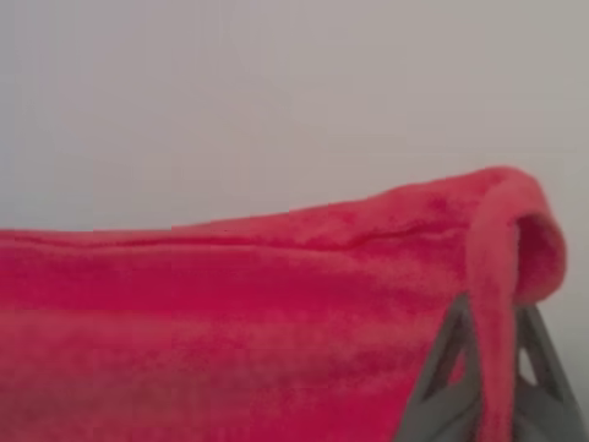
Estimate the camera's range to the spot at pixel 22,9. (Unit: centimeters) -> About 25.6 cm
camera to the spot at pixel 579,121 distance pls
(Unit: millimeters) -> About 214 mm
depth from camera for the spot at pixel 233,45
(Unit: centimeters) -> About 23.6 cm
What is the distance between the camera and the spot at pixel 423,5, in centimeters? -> About 20.1 cm
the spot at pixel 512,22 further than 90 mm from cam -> Yep
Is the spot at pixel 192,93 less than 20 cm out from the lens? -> Nope
